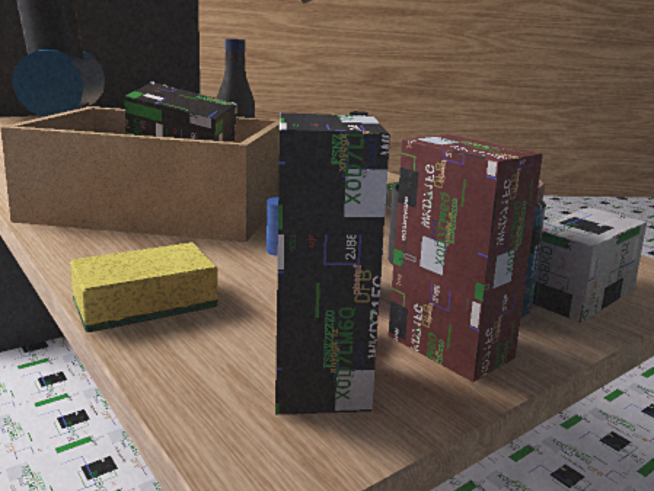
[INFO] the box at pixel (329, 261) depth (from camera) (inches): 15.6
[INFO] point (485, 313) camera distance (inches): 18.0
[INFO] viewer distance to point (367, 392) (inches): 17.0
